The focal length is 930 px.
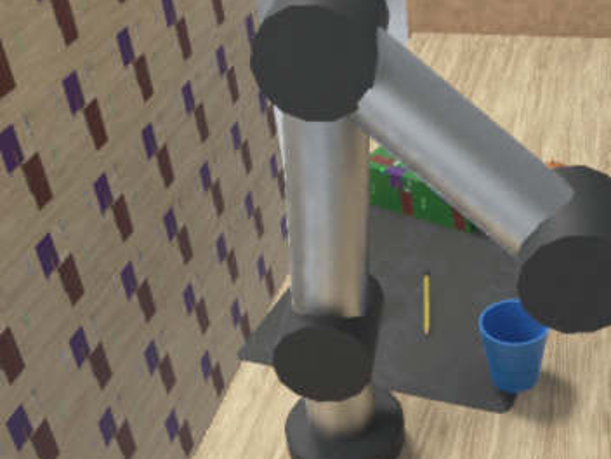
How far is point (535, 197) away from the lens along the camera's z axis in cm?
69.6

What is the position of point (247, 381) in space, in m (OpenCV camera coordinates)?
(-0.066, 0.176, 1.108)

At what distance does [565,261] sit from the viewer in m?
0.675

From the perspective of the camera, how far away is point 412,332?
3.734ft

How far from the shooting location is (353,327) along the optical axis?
0.862 m

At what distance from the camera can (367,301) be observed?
0.888 meters

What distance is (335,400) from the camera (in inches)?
35.49

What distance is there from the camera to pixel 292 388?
901 millimetres

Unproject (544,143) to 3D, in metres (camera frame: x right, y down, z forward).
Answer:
(0.387, -0.142, 1.494)

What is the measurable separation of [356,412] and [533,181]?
1.134ft

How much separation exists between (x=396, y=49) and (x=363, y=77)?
0.039 metres

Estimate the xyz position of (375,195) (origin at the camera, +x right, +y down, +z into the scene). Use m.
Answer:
(0.103, -0.050, 1.382)

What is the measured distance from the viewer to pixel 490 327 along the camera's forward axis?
1038 millimetres

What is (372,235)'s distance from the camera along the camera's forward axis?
1.329 metres
